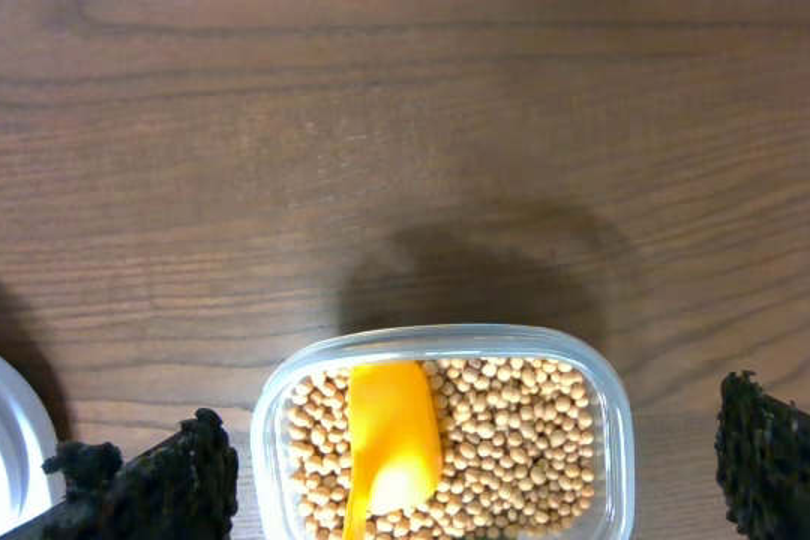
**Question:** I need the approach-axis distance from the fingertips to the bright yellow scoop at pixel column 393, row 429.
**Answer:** 0.078 m or so.

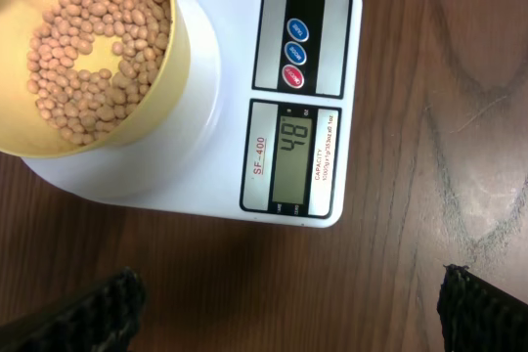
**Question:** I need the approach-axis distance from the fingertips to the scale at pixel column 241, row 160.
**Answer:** 0.108 m or so.

